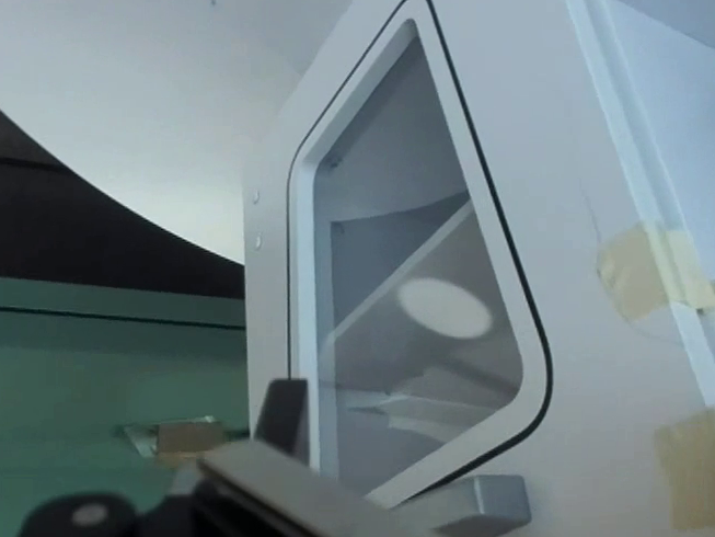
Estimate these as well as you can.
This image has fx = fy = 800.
Q1. what is distance of the point at [413, 113] to the camera
Report lengths in cm.
A1. 38.0 cm.

Q2. what's the real distance the point at [642, 525] to the point at [218, 251]
Report lengths in cm.
A2. 52.6 cm.

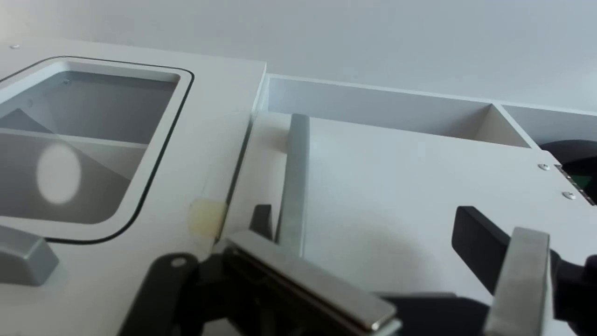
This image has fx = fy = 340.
Q3. what is distance of the point at [268, 259] to the camera
Report lengths in cm.
A3. 9.7 cm.

Q4. what's the real distance the point at [133, 165] to the point at [327, 97]
Report lengths in cm.
A4. 20.7 cm.

